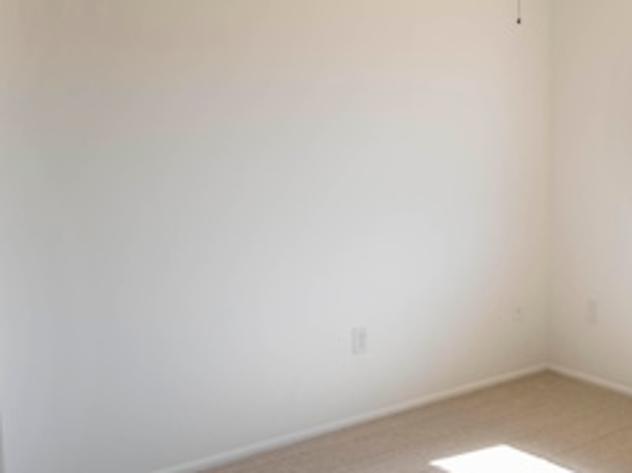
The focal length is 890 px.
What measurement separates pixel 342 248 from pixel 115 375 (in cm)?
112

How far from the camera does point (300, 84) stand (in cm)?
399

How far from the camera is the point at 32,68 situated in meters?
3.43

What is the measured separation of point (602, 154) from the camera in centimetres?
451

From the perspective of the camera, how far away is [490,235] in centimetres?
469

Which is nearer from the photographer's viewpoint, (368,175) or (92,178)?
(92,178)

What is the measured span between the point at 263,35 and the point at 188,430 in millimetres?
1690

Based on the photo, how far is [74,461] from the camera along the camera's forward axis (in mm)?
3675

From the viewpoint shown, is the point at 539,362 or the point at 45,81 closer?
the point at 45,81

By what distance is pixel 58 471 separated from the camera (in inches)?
144

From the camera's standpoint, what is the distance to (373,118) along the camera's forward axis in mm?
4205

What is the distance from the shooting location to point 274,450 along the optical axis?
13.3ft

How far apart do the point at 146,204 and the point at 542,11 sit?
7.86ft

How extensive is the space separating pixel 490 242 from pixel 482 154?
482mm

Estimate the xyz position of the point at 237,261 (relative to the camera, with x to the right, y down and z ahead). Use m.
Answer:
(-0.31, 0.10, 3.93)

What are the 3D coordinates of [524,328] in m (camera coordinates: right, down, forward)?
(1.17, 0.52, 4.90)

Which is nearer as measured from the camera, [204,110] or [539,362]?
[204,110]

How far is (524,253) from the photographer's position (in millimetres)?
4837

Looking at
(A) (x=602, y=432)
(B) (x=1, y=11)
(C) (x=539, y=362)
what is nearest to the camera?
(B) (x=1, y=11)

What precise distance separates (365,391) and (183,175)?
4.54 ft

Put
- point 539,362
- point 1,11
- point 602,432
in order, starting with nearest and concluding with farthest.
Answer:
point 1,11 < point 602,432 < point 539,362

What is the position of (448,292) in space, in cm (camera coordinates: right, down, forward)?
(69, 29, 458)

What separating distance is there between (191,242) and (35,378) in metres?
0.76
